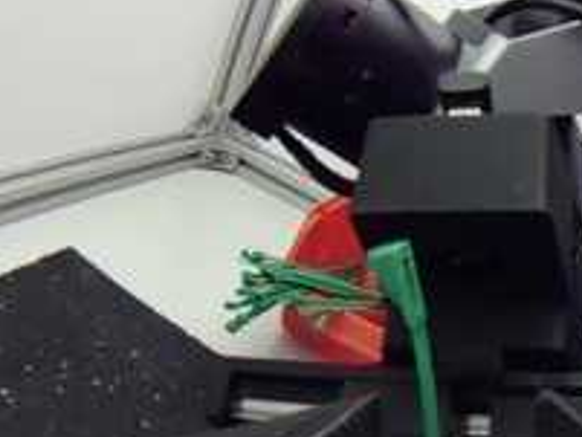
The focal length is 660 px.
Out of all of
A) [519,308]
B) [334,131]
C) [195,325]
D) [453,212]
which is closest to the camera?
[453,212]

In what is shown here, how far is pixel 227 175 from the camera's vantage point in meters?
0.920

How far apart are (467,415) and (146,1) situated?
0.674 metres

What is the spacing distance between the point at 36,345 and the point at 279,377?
13.73 inches

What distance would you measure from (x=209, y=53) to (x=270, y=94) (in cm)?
71.6

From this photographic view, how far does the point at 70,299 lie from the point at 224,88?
1.493ft

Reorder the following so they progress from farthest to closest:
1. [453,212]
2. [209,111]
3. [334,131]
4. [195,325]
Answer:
[209,111] → [195,325] → [334,131] → [453,212]

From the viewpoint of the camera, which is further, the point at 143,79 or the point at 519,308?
the point at 143,79

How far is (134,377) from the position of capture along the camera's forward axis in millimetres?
480

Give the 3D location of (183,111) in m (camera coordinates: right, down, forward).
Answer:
(-0.151, -0.145, 0.891)

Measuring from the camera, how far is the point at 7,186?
62.4 cm

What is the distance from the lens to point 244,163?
3.015 feet

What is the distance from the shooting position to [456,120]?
13.6 centimetres

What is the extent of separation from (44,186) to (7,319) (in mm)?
211

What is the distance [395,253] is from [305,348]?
0.504 meters

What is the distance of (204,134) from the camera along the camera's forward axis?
0.905 m

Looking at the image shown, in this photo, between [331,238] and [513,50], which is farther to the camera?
[331,238]

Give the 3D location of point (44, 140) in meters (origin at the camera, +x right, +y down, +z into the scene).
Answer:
(-0.277, -0.085, 0.694)

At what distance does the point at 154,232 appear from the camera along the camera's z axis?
28.02 inches

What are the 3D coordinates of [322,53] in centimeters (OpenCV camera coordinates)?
(0.8, -4.7, 18.6)

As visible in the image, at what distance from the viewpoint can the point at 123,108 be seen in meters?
0.783

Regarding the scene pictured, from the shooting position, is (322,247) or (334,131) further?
(322,247)

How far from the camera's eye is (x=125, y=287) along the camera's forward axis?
0.602 m
